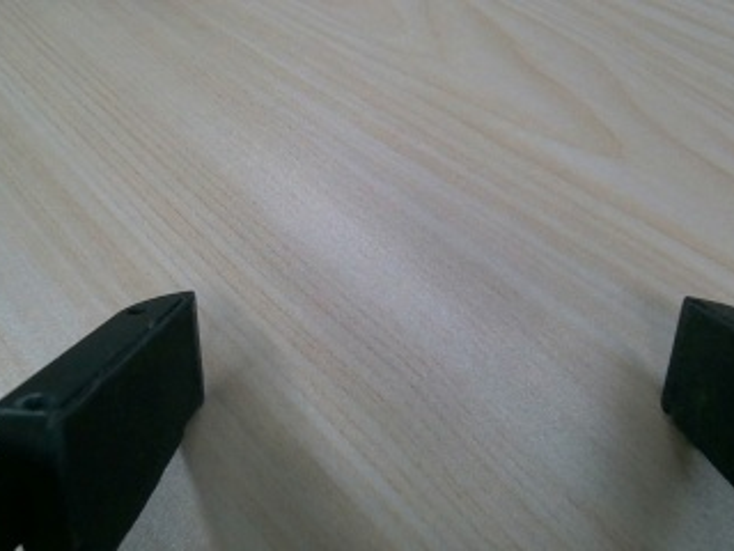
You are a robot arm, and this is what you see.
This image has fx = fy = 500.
the surface at (127, 501) further from lens than the surface at (457, 109)
Write 1 for yes and 0 for no.
Answer: 0
How far is the surface at (127, 501) away from the surface at (177, 214)?
Answer: I get 7.2cm.
How far off is the surface at (668, 476) from whoever took this picture?
Answer: The surface at (668, 476) sits about 9.0cm away.
From where this photo was taken, how far away is the surface at (310, 109)?
Answer: It's about 13.5cm away.
Tell me the distance between the surface at (310, 109) and the surface at (53, 223).
Answer: About 6.9cm apart.
Tell me how far into the scene the surface at (721, 223) sits, measured from the camera.
Answer: 11.5cm, roughly.
